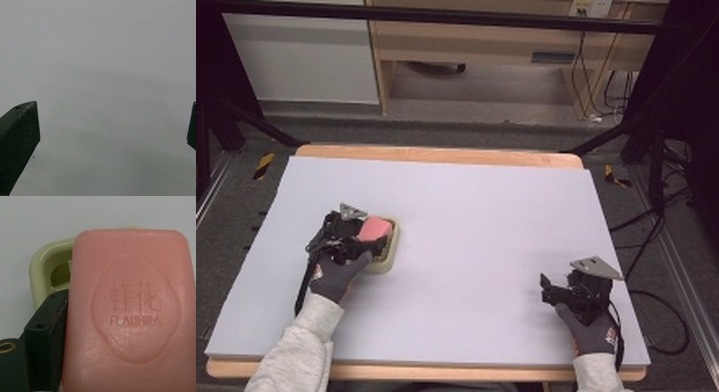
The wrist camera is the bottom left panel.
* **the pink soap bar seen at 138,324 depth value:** 7.3cm
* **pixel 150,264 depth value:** 8.1cm
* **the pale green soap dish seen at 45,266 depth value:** 13.2cm
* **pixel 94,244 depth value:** 8.5cm
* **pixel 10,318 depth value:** 15.1cm
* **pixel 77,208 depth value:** 19.9cm
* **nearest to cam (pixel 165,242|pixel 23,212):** pixel 165,242
